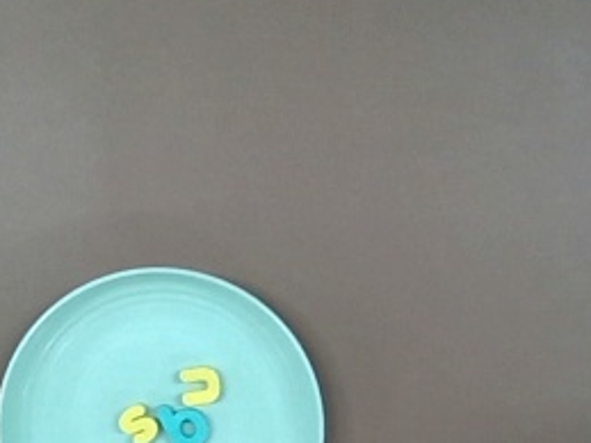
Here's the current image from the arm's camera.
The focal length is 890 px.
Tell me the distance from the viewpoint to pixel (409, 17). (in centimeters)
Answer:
56 centimeters.
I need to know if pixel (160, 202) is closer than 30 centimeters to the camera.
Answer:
No
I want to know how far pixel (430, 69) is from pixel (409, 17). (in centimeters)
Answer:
Around 3 centimeters, point to point.
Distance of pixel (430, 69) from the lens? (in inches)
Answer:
Maybe 22 inches.
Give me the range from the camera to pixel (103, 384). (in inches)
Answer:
Somewhere near 21 inches.
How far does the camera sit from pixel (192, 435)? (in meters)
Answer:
Somewhere near 0.54 meters.
